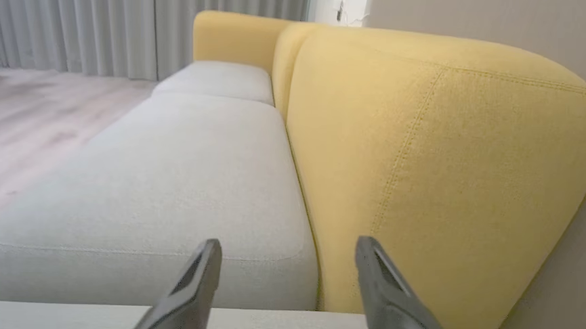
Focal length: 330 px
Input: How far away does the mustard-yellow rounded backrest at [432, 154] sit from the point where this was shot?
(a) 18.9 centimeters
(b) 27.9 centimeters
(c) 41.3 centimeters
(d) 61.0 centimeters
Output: c
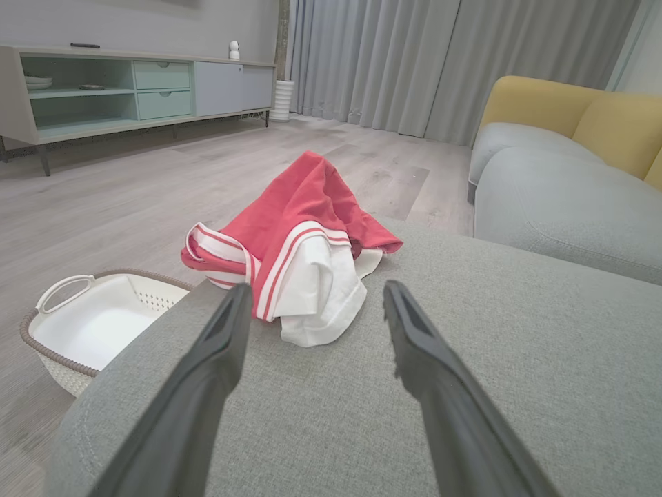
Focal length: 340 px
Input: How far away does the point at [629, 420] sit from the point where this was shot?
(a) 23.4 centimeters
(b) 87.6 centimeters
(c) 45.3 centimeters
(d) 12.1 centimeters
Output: a
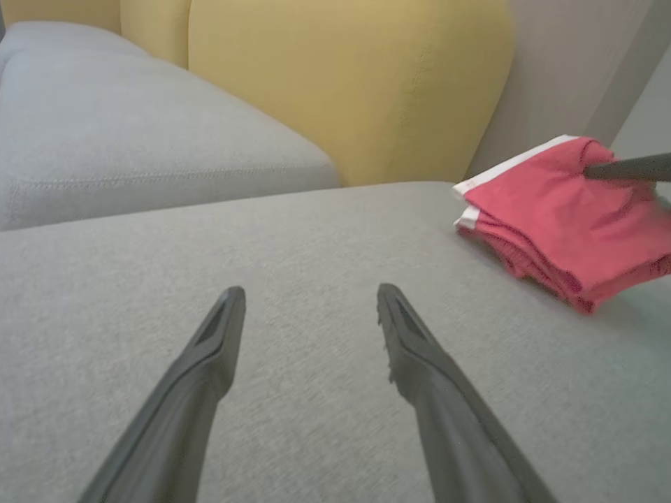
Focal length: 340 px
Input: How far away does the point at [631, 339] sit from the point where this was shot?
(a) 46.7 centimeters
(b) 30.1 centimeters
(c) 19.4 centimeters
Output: b
